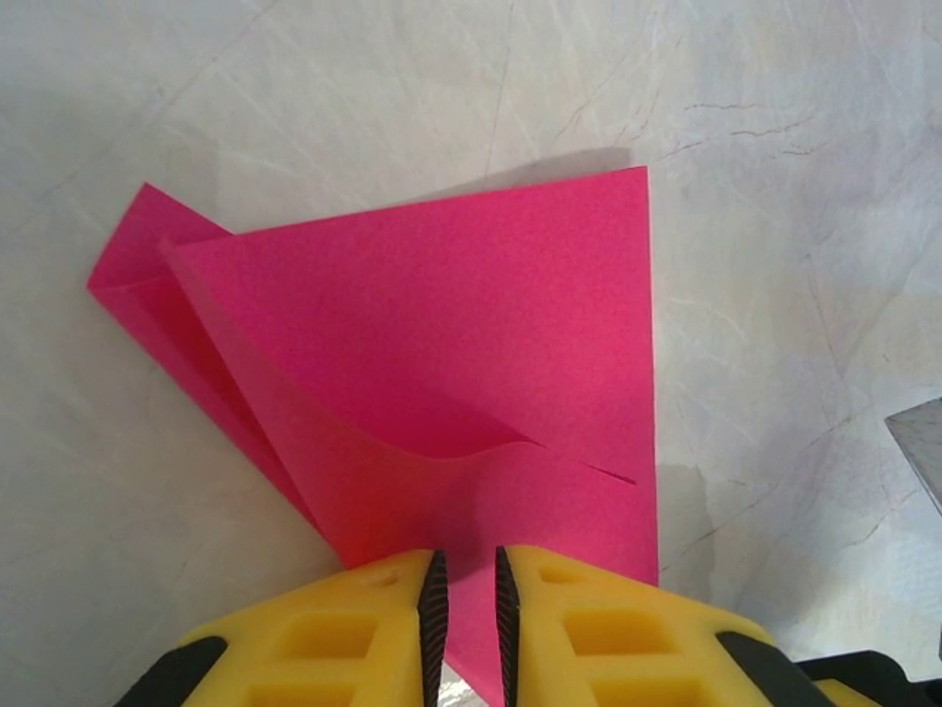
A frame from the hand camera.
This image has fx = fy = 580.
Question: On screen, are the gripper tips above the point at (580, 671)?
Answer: yes

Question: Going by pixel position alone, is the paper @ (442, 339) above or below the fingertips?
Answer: above

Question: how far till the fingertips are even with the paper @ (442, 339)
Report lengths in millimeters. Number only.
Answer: 8

